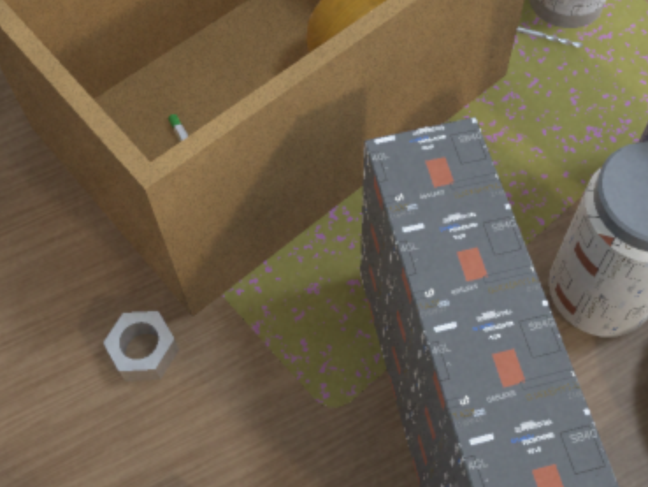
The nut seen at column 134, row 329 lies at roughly 61 cm from the camera.
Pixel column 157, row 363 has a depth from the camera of 59 cm.
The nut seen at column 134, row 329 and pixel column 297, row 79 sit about 21 cm from each other.
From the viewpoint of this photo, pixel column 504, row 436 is 41 cm away.
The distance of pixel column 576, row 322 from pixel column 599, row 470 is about 21 cm.
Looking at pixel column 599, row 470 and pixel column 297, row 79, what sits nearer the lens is pixel column 599, row 470.
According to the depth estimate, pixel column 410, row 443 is 57 cm from the camera.
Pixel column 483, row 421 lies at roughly 42 cm from the camera.
